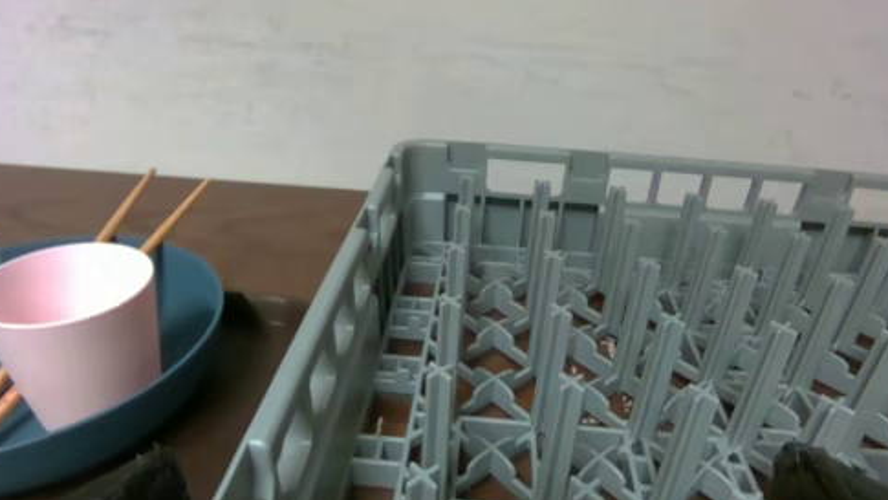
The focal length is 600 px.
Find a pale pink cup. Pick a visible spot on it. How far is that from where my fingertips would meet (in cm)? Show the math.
Where the fingertips would meet: pixel (464, 499), depth ≈ 9.5 cm
Pale pink cup: pixel (61, 304), depth ≈ 30.4 cm
Ahead = object depth - fingertip depth = 30.4 - 9.5 = 20.9 cm
Right of the fingertips ≈ -20.8 cm
Down from the fingertips ≈ -2.2 cm
Total distance = √(ahead² + right² + down²) = √(20.9² + (-20.8)² + (-2.2)²) = 29.6 cm
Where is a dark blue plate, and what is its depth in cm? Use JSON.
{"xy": [28, 458], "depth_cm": 25.0}
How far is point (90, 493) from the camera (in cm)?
7.8
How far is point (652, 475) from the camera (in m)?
0.295
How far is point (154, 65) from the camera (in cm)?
56.7
